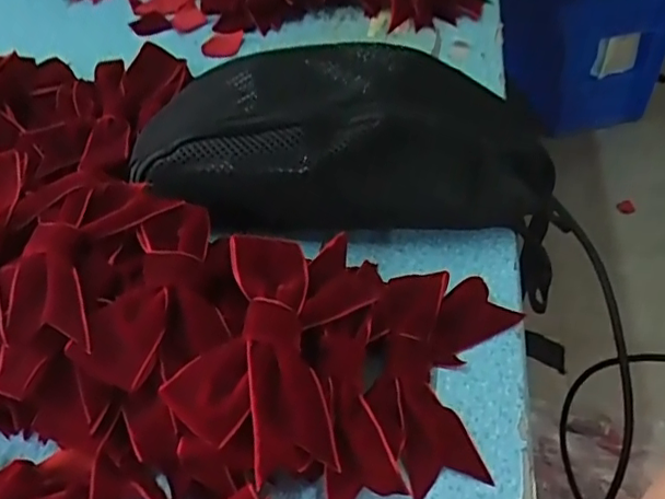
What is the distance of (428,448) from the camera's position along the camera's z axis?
33.0 centimetres

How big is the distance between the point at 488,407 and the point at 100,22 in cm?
53.0

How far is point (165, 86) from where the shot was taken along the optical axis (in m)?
0.495

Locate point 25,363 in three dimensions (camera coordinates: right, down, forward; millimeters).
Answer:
(-144, 54, 298)

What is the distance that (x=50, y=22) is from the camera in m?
0.615

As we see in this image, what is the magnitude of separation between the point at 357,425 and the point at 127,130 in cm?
29.1

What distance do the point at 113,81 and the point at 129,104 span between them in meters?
0.032

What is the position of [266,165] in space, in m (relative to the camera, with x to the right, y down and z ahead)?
(-0.040, -0.051, 0.386)

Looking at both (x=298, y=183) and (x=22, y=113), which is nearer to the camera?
(x=298, y=183)

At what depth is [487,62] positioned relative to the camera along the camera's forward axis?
547 millimetres

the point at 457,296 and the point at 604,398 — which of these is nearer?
the point at 457,296

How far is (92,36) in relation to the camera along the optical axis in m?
0.617

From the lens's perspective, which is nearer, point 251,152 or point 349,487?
point 349,487

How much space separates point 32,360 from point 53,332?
0.016 m

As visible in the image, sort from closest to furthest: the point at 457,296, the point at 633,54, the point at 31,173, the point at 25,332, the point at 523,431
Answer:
the point at 25,332 → the point at 523,431 → the point at 457,296 → the point at 31,173 → the point at 633,54

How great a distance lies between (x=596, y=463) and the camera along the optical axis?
0.825 metres

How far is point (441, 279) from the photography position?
0.366 meters

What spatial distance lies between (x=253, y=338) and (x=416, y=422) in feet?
0.331

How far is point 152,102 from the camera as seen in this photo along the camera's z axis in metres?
0.492

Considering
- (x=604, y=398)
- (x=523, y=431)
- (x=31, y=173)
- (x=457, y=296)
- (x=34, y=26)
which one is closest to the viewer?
(x=523, y=431)

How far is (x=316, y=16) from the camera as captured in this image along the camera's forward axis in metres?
0.603

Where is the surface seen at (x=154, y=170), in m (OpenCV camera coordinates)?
(-0.112, -0.050, 0.398)

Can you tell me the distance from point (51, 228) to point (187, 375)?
11.1cm
